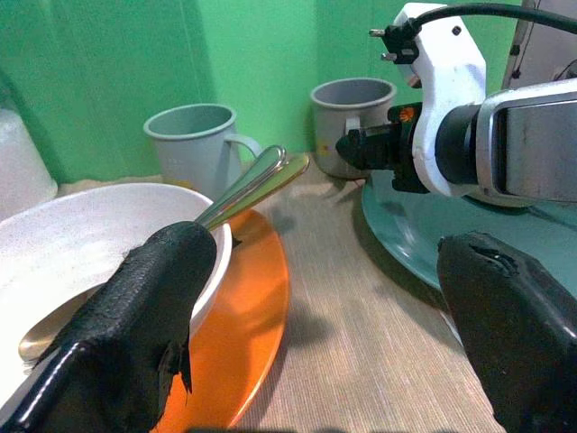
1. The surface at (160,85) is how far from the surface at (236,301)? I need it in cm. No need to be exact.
25 cm
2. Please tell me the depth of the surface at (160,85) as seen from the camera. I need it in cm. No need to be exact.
37 cm
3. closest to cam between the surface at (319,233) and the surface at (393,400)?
The surface at (393,400)
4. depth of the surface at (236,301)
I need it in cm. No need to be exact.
24 cm
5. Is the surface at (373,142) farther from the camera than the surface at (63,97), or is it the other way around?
The surface at (63,97)
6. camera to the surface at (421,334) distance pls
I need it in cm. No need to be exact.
22 cm
